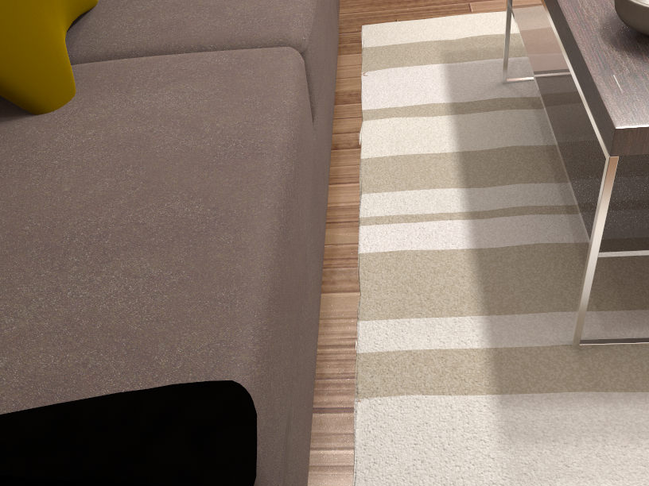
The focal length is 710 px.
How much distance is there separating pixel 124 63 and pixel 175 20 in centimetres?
20

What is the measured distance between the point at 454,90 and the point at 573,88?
1.95 ft

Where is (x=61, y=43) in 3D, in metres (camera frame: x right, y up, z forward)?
(-0.54, 0.41, 1.44)

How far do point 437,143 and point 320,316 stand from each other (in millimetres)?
738

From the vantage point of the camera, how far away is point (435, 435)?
1395mm

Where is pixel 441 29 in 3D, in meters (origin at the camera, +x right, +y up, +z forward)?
(0.43, 0.80, 2.65)

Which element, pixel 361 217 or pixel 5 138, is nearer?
pixel 5 138

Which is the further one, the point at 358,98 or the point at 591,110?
the point at 358,98

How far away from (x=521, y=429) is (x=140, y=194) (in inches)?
33.5

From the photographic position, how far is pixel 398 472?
1345 millimetres

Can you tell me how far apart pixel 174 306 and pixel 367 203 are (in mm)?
1060

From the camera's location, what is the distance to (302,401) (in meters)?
1.26

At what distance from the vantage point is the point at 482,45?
8.24ft

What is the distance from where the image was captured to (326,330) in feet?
5.34

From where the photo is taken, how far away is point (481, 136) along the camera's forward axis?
6.94 feet

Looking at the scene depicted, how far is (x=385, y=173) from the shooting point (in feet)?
6.68

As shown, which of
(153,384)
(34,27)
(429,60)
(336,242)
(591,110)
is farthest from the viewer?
(429,60)

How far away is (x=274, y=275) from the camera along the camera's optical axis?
103cm

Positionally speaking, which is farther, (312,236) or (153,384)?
(312,236)

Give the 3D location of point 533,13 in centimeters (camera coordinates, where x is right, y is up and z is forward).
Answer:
(61, 67, 208)

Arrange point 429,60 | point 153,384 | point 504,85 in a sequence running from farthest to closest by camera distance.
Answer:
point 429,60
point 504,85
point 153,384

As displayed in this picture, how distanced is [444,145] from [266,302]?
1.26 m

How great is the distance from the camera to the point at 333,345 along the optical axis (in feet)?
5.23
